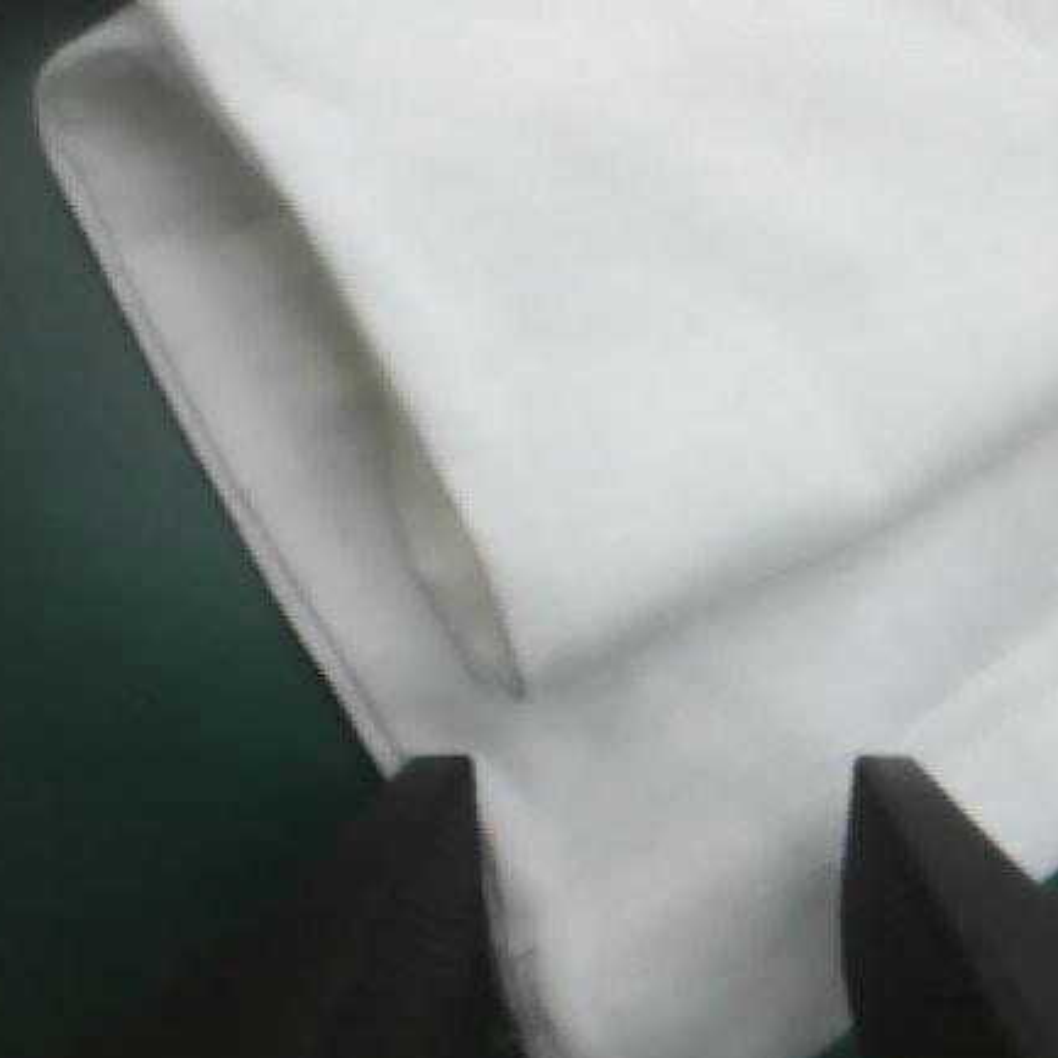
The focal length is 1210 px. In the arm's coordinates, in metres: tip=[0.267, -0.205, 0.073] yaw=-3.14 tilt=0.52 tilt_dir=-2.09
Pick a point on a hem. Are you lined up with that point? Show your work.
Hem: at (670, 981)
Spot straight below the gripper: (656, 832)
Error right in the image ≈ 0.001 m
Error up in the image ≈ -0.015 m
Image right, in the arm's axes = (cos(yaw), sin(yaw)) = (cos(-3.14), sin(-3.14)) = (-1.000, -0.002)
Image up, in the arm's axes = (-sin(yaw), cos(yaw)) = (0.002, -1.000)
Move = error right · image right + error up · image up = 0.001 · (-1.000, -0.002) + (-0.015) · (0.002, -1.000) = (-0.001, 0.015) m
Goal = tip + move = (0.267, -0.205) + (-0.001, 0.015) = (0.266, -0.190) m
Distance to move = √((-0.001)² + 0.015²) = 0.015 m
Lined up (within 0.02 m)? 0.015 < 0.02, so yes
